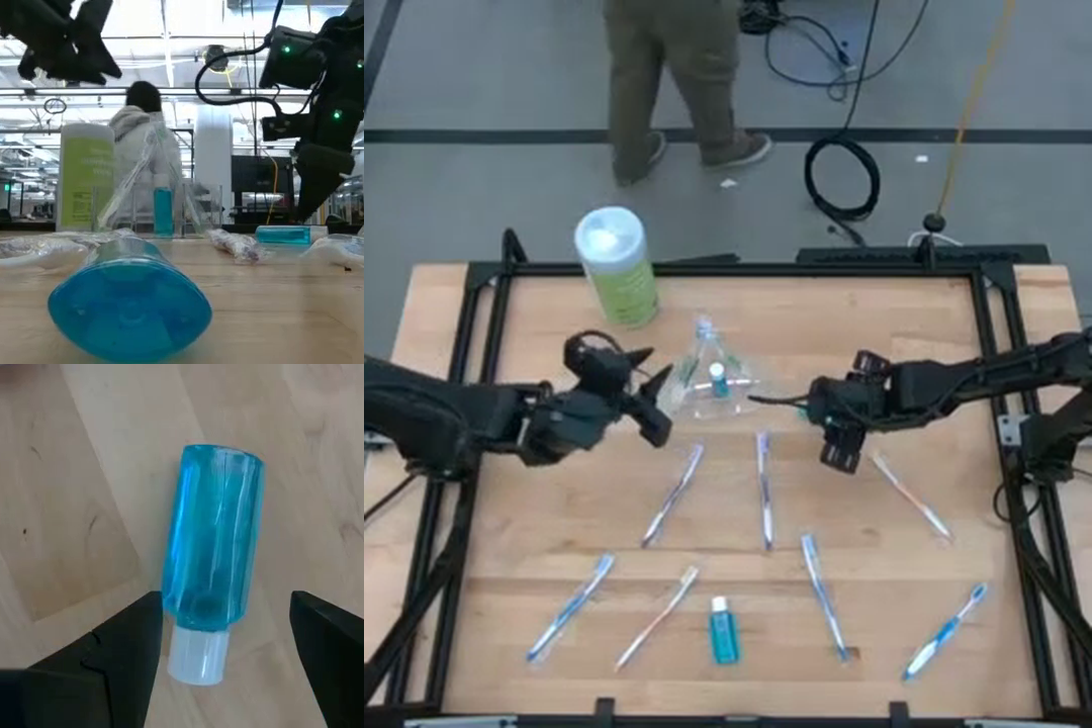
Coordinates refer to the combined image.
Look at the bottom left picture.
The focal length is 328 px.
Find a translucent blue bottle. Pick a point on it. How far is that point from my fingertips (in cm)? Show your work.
Where the fingertips would meet: at (226, 603), depth ≈ 10.9 cm
Translucent blue bottle: at (212, 554), depth ≈ 11.9 cm
Ahead = object depth - fingertip depth = 11.9 - 10.9 = 1.0 cm
Right of the fingertips ≈ -0.4 cm
Down from the fingertips ≈ -1.6 cm
Straight-line distance = √(ahead² + right² + down²) = √(1.0² + (-0.4)² + (-1.6)²) = 1.9 cm
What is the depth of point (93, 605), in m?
0.130
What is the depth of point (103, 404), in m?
0.131
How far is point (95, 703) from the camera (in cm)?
5.4
